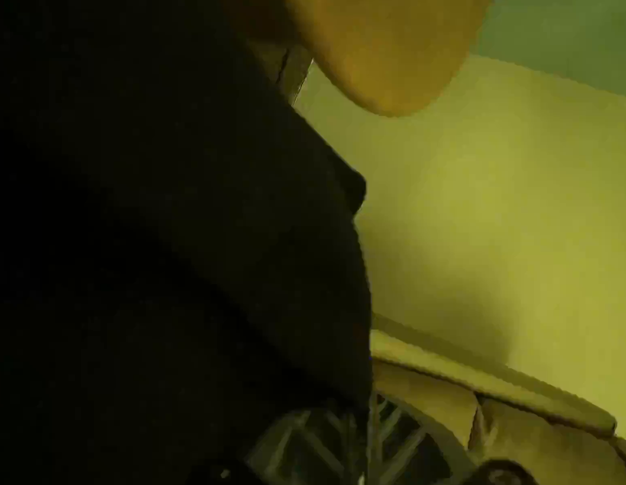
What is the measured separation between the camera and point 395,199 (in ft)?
3.390

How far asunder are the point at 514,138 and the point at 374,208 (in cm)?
39.9

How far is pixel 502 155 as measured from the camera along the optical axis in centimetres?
95.5

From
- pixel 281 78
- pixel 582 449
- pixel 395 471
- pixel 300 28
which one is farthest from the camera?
pixel 281 78

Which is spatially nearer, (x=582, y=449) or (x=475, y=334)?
(x=582, y=449)

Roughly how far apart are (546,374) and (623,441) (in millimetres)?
388

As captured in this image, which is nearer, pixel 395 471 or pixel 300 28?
pixel 395 471

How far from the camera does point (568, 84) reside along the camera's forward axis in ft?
3.048

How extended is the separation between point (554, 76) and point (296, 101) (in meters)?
0.740

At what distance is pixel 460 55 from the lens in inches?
15.06

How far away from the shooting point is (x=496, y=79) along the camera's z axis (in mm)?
1001

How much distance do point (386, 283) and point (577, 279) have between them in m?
0.463

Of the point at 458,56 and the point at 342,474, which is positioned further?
the point at 458,56

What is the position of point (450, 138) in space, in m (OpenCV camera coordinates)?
(0.356, -0.279, 1.013)

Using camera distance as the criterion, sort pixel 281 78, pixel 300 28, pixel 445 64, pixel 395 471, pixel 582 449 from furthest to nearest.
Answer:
pixel 281 78
pixel 582 449
pixel 445 64
pixel 300 28
pixel 395 471

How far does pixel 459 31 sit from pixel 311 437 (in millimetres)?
381

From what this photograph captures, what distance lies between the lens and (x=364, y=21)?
0.212 m

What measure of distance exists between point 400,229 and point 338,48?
0.841 metres

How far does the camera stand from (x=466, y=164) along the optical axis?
983 mm

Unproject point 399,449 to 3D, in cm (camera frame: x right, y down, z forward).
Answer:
(2.1, 5.0, 8.8)

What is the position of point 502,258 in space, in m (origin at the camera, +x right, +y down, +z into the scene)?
(0.457, 0.033, 0.906)

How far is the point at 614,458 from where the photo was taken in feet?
1.322

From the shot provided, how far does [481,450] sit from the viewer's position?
409 millimetres
